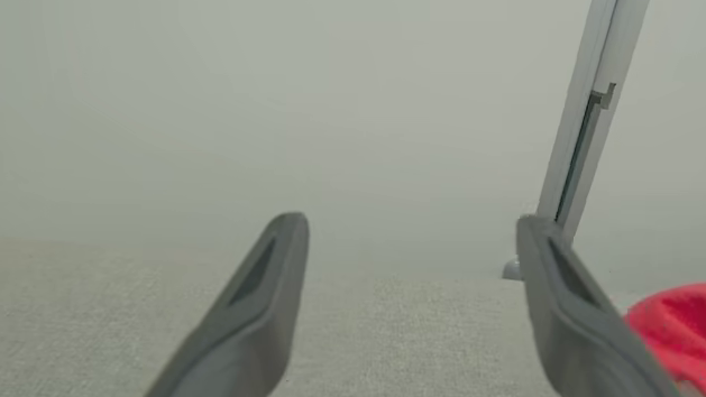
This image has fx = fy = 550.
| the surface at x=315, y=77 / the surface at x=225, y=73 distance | 0.109 metres |
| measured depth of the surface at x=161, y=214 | 0.769 metres |
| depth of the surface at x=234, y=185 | 0.745 metres |
